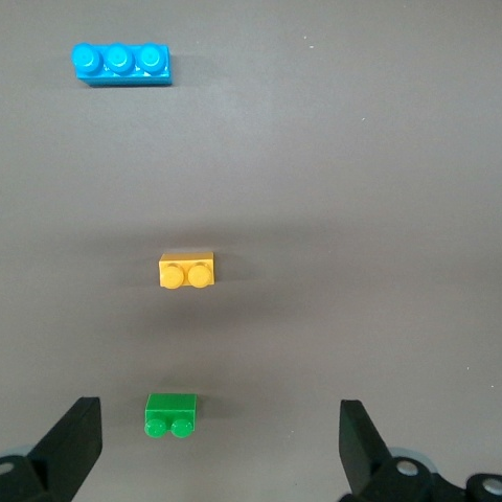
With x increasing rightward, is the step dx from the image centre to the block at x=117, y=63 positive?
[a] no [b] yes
[a]
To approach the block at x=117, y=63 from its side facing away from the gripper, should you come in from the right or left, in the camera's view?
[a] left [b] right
[a]
